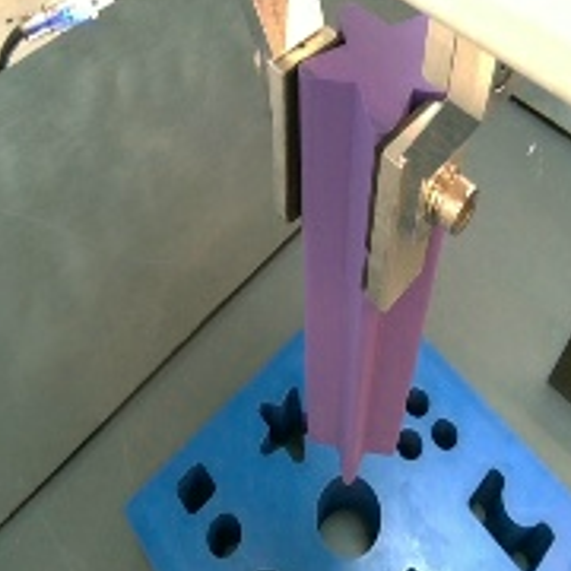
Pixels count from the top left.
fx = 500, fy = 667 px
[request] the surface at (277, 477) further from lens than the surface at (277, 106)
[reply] yes
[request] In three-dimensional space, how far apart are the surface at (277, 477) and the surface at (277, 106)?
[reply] about 23.9 cm
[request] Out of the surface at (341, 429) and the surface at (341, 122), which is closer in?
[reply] the surface at (341, 122)
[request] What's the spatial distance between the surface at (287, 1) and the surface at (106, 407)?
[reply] about 34.9 cm
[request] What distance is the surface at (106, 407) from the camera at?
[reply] about 41.9 cm
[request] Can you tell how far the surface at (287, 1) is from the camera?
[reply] about 13.2 cm
